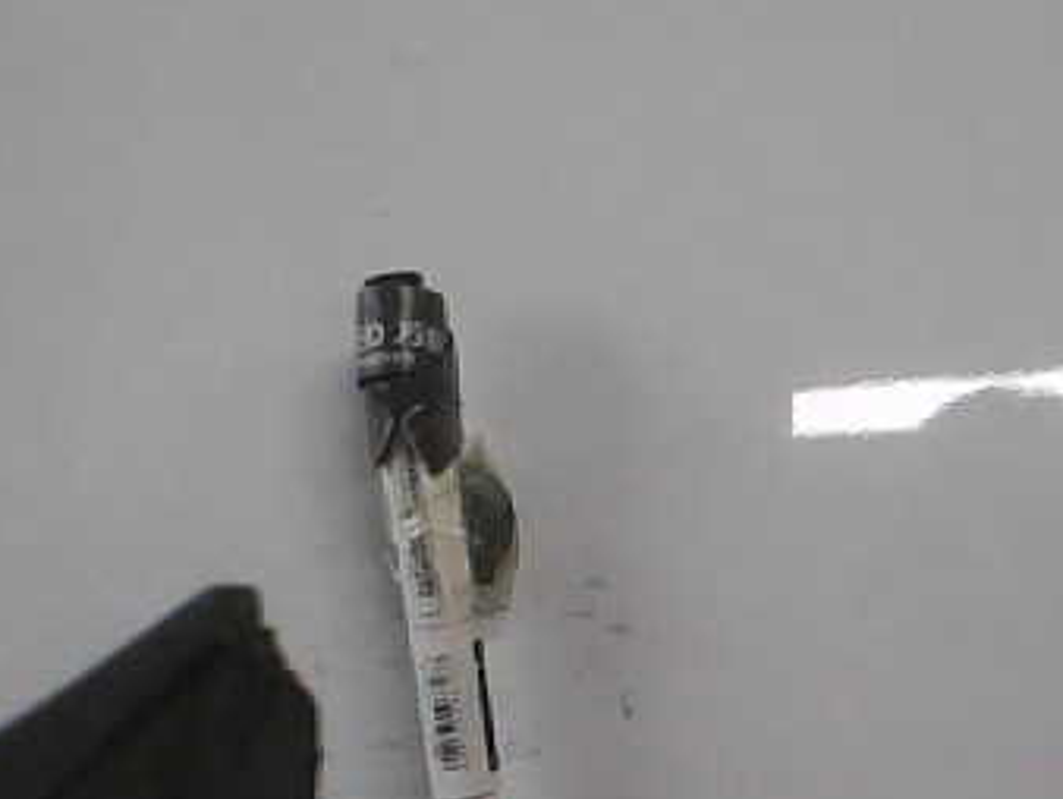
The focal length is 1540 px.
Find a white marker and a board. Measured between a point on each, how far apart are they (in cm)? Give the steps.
White marker: pixel (438, 577), depth ≈ 32.8 cm
Board: pixel (970, 42), depth ≈ 36.6 cm
Offset in the image plane ≈ 17.0 cm
Depth offset = 36.6 - 32.8 = 3.8 cm
Straight-line distance = √(offset in the image plane² + depth offset²) = √(17.0² + 3.8²) = 17.4 cm
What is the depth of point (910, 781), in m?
0.353
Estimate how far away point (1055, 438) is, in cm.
35.9
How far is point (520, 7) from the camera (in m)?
0.363
